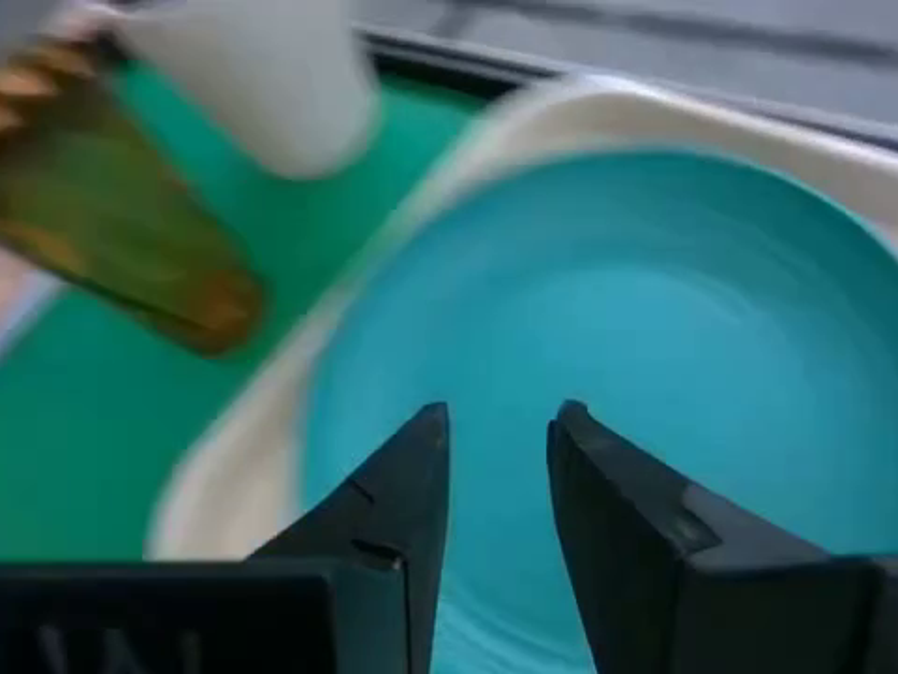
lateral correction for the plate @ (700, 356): right
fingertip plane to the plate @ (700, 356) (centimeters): 16.2
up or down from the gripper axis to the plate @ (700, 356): down
